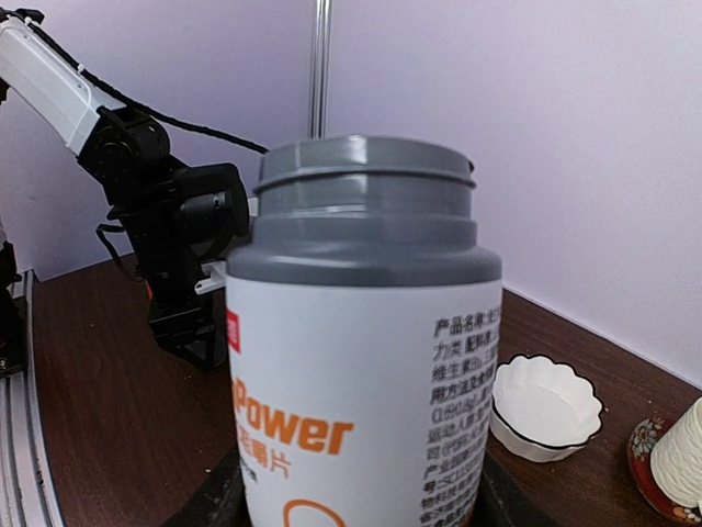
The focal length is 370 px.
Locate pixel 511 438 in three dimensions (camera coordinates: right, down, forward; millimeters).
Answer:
(152, 174, 316)

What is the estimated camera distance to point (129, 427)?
317mm

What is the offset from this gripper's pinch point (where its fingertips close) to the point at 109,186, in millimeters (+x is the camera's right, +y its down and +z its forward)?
(-222, -121, 184)

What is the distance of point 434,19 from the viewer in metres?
0.61

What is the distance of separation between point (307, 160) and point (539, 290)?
0.65 meters

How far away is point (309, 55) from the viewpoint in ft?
2.74

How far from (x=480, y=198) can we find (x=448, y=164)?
0.65 metres

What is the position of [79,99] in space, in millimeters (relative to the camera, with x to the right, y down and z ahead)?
(-243, -142, 242)

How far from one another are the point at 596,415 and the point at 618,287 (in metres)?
0.27

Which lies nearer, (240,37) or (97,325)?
(97,325)

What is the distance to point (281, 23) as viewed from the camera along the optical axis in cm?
74.0

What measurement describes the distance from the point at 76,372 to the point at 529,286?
72.1 centimetres

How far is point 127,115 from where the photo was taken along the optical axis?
284 millimetres

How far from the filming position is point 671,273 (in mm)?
427

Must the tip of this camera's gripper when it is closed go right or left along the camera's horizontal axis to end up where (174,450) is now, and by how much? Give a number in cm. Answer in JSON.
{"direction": "left", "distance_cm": 18.0}

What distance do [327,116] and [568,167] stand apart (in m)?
0.60

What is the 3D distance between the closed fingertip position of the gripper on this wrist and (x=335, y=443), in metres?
0.05

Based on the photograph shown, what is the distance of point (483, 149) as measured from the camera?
0.63 meters

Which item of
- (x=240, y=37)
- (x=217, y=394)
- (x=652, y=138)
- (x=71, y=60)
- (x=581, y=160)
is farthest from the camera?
(x=240, y=37)

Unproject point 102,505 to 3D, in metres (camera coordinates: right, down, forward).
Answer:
(-0.231, 0.222, 0.232)

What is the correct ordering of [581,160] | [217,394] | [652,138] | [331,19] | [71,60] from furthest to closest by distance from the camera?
[331,19]
[581,160]
[652,138]
[217,394]
[71,60]

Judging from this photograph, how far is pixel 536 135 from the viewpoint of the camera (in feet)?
1.79

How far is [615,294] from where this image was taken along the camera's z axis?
1.651 feet

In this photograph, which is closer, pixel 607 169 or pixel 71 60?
pixel 71 60

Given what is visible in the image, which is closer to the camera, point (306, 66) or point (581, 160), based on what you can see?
point (581, 160)

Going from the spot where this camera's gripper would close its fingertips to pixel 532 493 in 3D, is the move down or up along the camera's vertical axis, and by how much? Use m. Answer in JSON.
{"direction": "down", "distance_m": 0.171}

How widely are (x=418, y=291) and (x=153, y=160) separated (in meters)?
0.32
